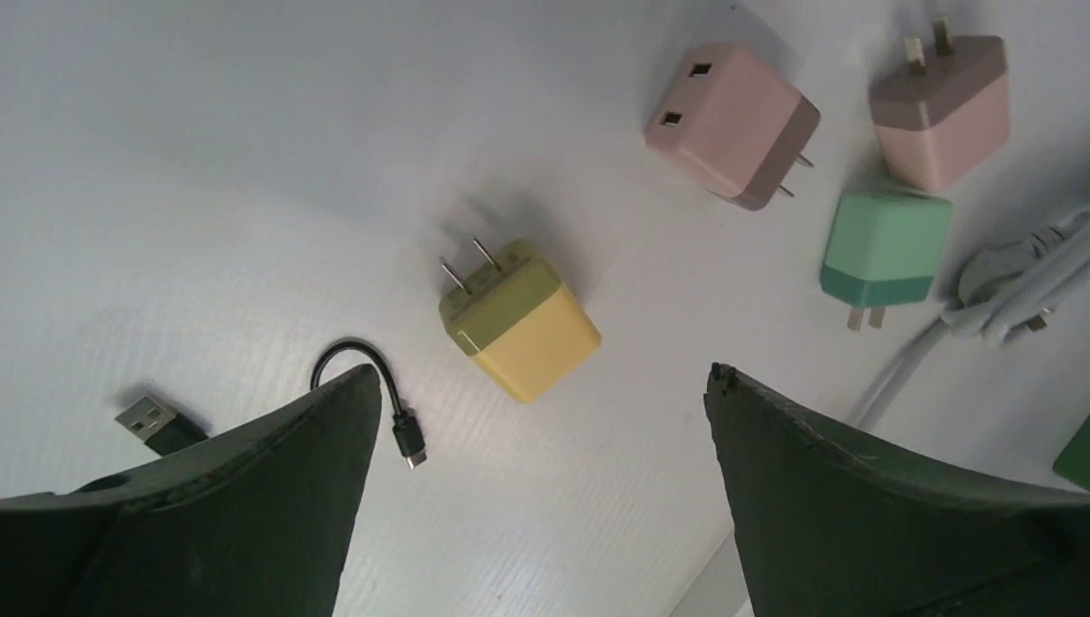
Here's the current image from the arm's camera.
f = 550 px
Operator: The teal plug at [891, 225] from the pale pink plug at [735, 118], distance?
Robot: 9.1 centimeters
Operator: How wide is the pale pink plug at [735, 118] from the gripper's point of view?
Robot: 5.0 centimeters
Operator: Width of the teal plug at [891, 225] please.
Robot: 4.5 centimeters
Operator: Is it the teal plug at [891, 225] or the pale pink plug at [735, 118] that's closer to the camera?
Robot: the pale pink plug
